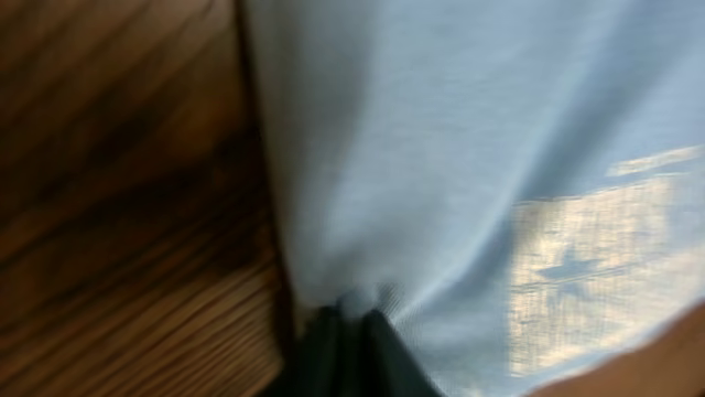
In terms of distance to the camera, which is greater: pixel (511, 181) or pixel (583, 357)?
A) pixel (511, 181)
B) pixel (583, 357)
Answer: B)
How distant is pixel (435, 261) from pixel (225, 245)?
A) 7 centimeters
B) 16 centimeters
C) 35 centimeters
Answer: A)
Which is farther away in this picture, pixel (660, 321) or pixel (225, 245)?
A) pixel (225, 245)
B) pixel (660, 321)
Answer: B)
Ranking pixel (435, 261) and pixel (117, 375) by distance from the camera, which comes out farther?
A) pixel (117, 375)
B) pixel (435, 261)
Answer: B)
